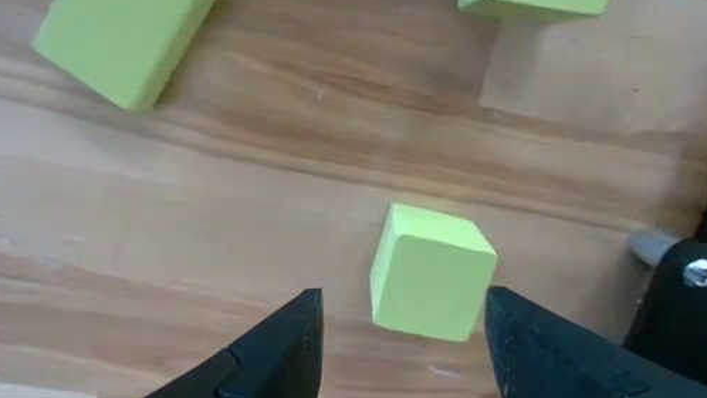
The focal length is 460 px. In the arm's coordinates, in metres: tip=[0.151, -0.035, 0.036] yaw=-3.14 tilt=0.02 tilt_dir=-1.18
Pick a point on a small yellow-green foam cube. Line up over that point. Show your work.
Small yellow-green foam cube: pixel (430, 272)
Spot straight below the gripper: (403, 266)
Gap right in the image ~ 0.008 m
Gap up in the image ~ -0.001 m
Image right, in the arm's axes = (cos(yaw), sin(yaw)) = (cos(-3.14), sin(-3.14)) = (-1.000, -0.002)
Image up, in the arm's axes = (-sin(yaw), cos(yaw)) = (0.002, -1.000)
Move = gap right * image right + gap up * image up = 0.008 * (-1.000, -0.002) + (-0.001) * (0.002, -1.000) = (-0.008, 0.001) m
New position = tip + move = (0.151, -0.035) + (-0.008, 0.001) = (0.143, -0.034) m
Distance to move = sqrt((-0.008)**2 + 0.001**2) = 0.008 m
Already lined up (within 0.02 m)? 0.008 < 0.02, so yes
